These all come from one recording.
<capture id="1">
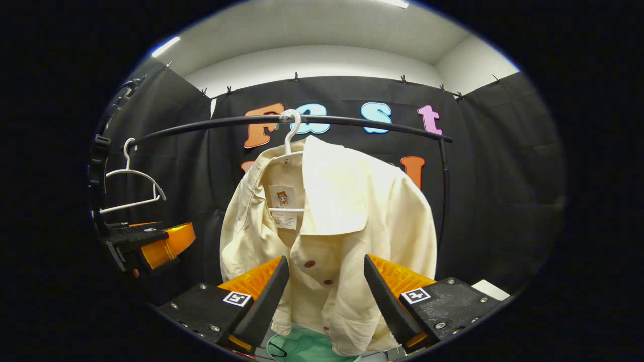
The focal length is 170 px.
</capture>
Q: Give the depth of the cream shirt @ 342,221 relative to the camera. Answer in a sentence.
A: The distance between the camera and the cream shirt @ 342,221 comes out to 182 mm.
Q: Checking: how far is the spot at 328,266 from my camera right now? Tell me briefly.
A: The spot at 328,266 is at a depth of 220 mm.
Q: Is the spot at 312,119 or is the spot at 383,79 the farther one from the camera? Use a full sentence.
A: Ranking the spot at 312,119 and the spot at 383,79 by depth, the farther comes out as the spot at 383,79.
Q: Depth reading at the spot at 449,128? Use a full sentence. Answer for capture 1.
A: From where the picture was taken, the spot at 449,128 is about 859 mm away.
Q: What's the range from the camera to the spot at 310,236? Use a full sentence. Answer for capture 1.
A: The distance between the lens and the spot at 310,236 is 191 mm.
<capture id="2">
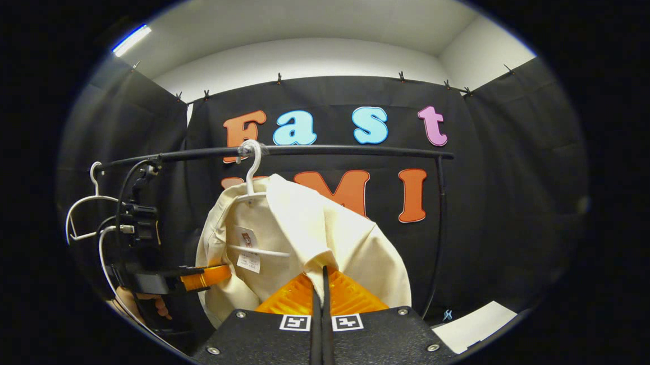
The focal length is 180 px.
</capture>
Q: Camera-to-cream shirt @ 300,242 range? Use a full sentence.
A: The z-distance from the camera to the cream shirt @ 300,242 is 145 mm.
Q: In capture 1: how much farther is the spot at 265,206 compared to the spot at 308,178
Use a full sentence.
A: The extra depth of the spot at 265,206 over the spot at 308,178 is 76 mm.
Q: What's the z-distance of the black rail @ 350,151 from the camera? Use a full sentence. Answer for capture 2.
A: Looking through the camera, the black rail @ 350,151 is about 325 mm away.
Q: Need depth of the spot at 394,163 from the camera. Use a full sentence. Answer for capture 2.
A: The distance between the lens and the spot at 394,163 is 919 mm.
